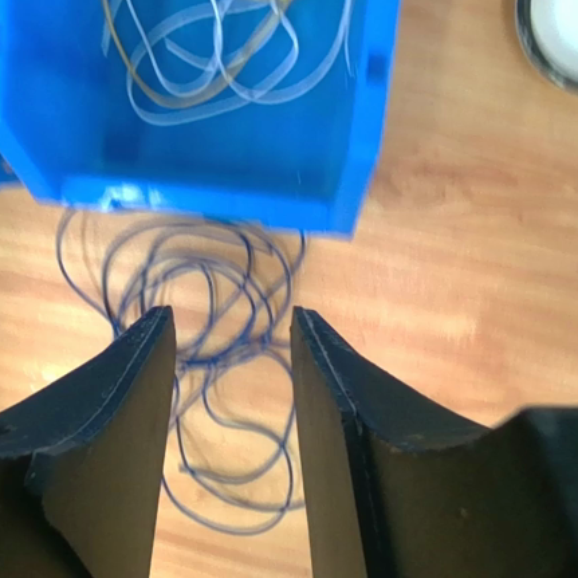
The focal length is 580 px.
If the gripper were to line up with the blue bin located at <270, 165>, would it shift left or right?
Right.
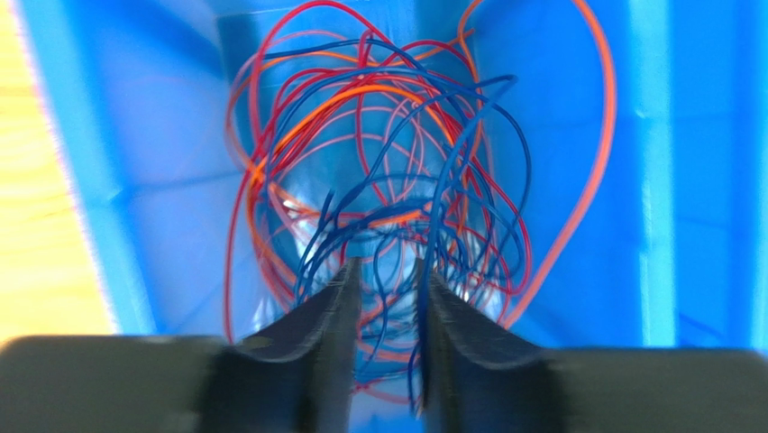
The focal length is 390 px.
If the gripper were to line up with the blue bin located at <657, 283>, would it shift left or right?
Right.
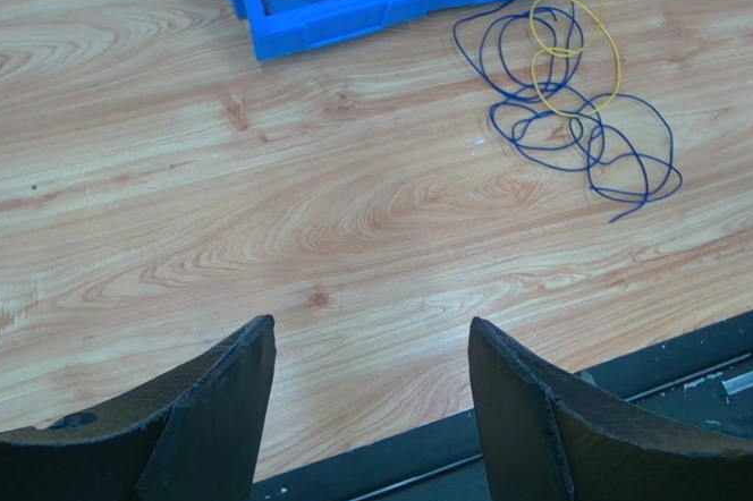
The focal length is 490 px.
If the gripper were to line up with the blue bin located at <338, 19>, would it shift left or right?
Left.
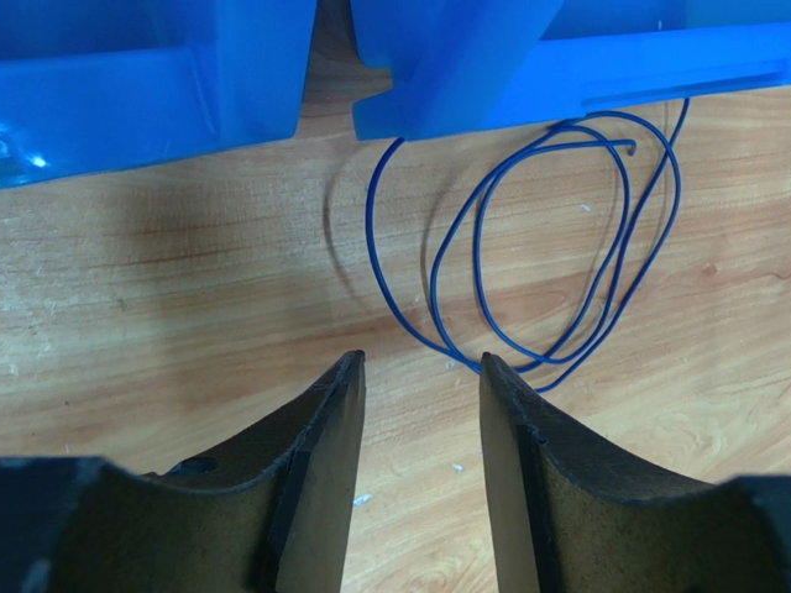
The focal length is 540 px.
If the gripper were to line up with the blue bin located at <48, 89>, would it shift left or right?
Left.
